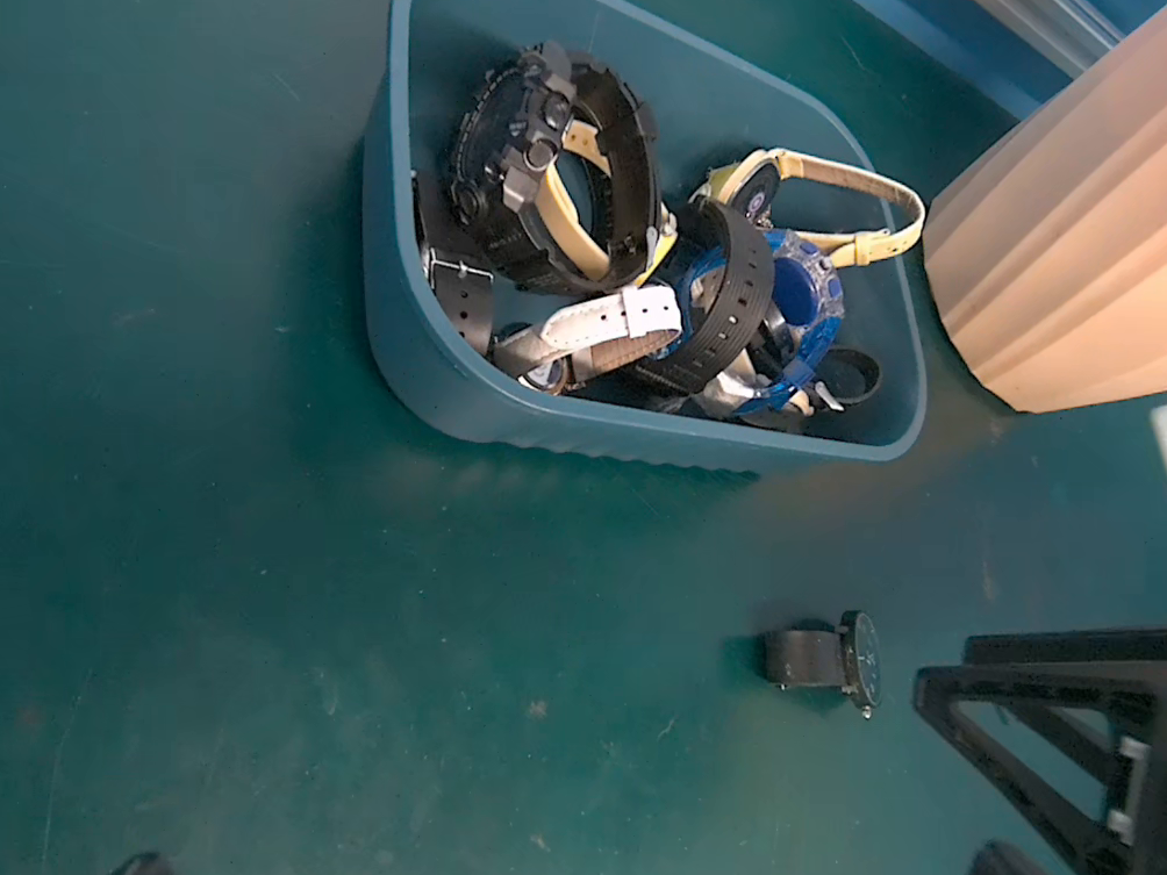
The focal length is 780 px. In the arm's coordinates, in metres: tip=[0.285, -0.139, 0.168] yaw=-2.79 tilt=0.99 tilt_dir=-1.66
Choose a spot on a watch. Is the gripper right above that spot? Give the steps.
Watch: at (822, 661)
Spot straight below the gripper: (266, 781)
Error right in the picture ≈ 0.207 m
Error up in the picture ≈ 0.036 m
Picture right, in the arm's axes = (cos(yaw), sin(yaw)) = (cos(-2.79), sin(-2.79)) = (-0.939, -0.344)
Picture up, in the arm's axes = (-sin(yaw), cos(yaw)) = (0.344, -0.939)
Move = error right × picture right + error up × picture up = 0.207 × (-0.939, -0.344) + 0.036 × (0.344, -0.939) = (-0.182, -0.105) m
Target = tip + move = (0.285, -0.139) + (-0.182, -0.105) = (0.103, -0.244) m
Distance to move = √((-0.182)² + (-0.105)²) = 0.210 m
Lined up (within 0.02 m)? 0.210 ≥ 0.02, so no
